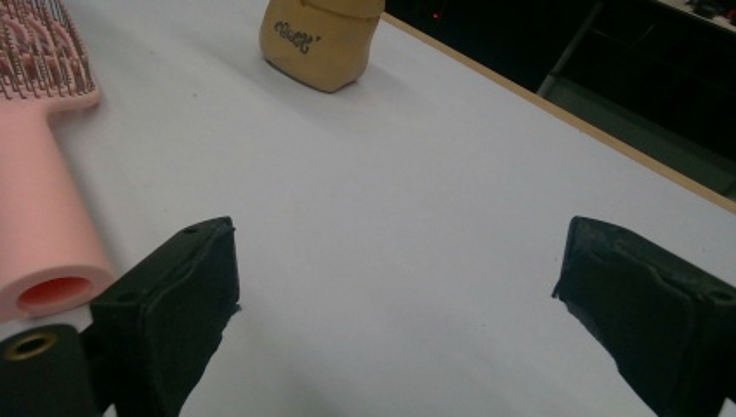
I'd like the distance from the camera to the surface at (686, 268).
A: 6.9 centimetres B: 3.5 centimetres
A
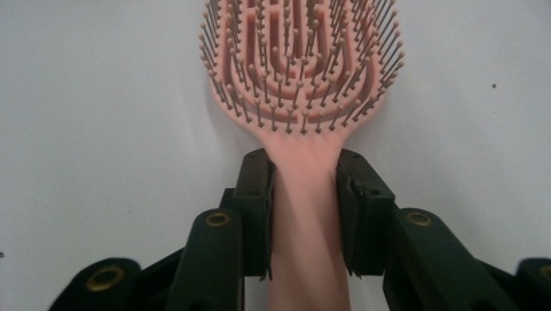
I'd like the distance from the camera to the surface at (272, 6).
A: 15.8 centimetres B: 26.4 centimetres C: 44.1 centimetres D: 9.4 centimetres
D
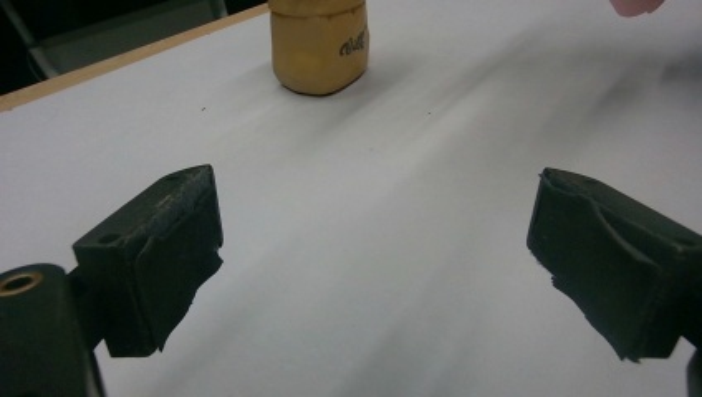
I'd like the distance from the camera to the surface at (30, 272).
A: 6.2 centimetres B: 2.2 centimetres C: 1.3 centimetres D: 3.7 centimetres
A
